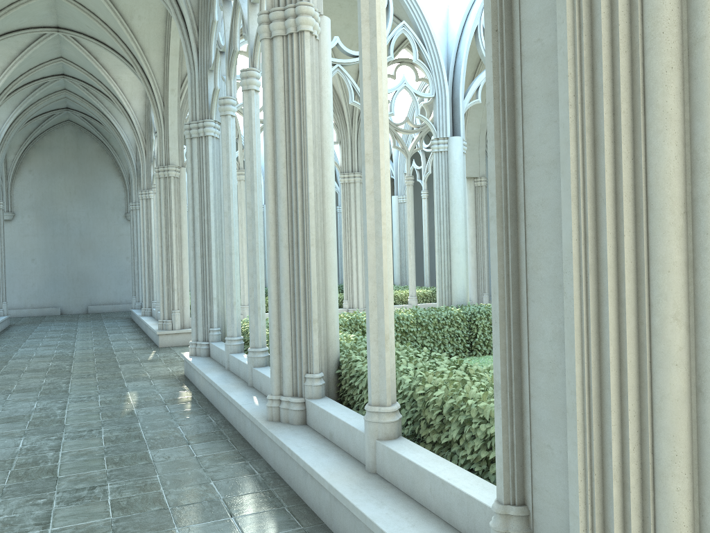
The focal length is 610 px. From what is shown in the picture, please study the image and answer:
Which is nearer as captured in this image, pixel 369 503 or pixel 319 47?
pixel 369 503

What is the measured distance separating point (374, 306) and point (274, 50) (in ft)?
9.03

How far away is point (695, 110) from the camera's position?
1943mm

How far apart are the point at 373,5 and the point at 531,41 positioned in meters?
2.08

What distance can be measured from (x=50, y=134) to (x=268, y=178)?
22.5 m

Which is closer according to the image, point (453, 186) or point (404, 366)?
point (404, 366)

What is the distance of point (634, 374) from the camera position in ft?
6.61

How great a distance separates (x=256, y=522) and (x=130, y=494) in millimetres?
1232

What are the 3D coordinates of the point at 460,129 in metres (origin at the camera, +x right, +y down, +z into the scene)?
(1.99, -2.59, 11.65)

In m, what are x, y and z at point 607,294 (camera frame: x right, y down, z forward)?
(0.83, 0.09, 2.02)

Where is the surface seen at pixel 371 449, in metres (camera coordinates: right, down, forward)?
(0.11, 1.23, 4.14)

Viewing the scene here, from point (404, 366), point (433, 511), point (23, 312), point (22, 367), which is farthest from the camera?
point (23, 312)

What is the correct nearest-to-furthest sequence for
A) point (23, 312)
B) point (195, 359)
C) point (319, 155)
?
1. point (319, 155)
2. point (195, 359)
3. point (23, 312)

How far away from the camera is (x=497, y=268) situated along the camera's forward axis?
2430 mm

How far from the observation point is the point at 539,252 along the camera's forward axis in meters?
2.32

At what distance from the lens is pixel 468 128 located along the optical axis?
670 inches

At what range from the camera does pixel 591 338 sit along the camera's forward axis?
6.69 ft

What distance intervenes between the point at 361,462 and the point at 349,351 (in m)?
1.85

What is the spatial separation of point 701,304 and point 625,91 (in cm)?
72

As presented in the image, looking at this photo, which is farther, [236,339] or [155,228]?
[155,228]

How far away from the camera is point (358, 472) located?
4161mm

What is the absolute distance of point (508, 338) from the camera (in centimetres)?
243

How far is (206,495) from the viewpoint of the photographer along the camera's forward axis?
4.78 metres
